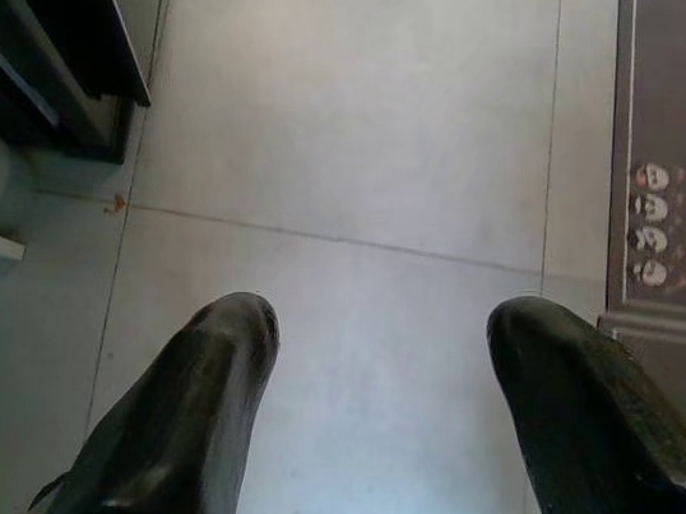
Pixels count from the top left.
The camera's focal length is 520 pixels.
[request] How far are pixel (482,101) and pixel (4,21) from each other? In cm, please.
[reply] ~62.4 centimetres
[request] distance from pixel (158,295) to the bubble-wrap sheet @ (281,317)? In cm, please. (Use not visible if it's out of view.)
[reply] not visible
[request] Give a pixel on the floor, and its distance along the optical axis in cm. (Use not visible if it's out of view.)
[reply] (351,130), 72.4 centimetres
